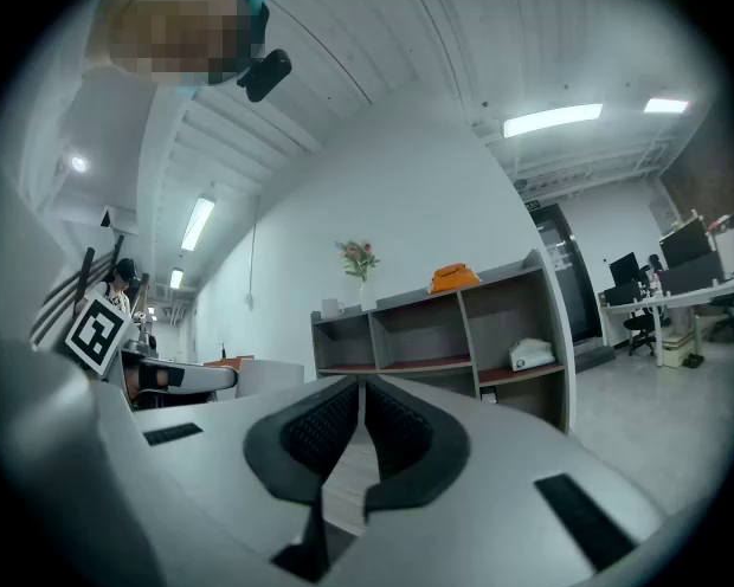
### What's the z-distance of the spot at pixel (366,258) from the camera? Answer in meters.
0.683 m

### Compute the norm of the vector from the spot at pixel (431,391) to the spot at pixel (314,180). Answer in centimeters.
152.1 cm

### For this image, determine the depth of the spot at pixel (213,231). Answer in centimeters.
209.5 cm

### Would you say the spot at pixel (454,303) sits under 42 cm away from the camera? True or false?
False

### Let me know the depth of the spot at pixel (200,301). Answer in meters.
2.920 m

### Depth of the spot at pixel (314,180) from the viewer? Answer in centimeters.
121.0 cm

